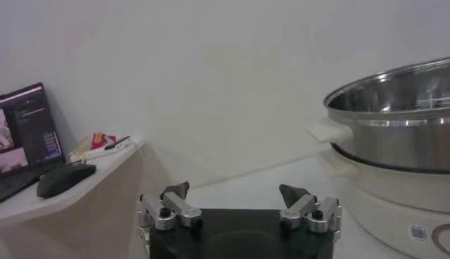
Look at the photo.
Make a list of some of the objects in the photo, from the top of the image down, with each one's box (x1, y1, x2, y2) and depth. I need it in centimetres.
- white electric steamer pot: [307, 58, 450, 259], 26.5 cm
- black laptop: [0, 83, 65, 201], 70.1 cm
- white power strip: [71, 138, 133, 160], 63.0 cm
- black computer mouse: [37, 163, 96, 198], 43.0 cm

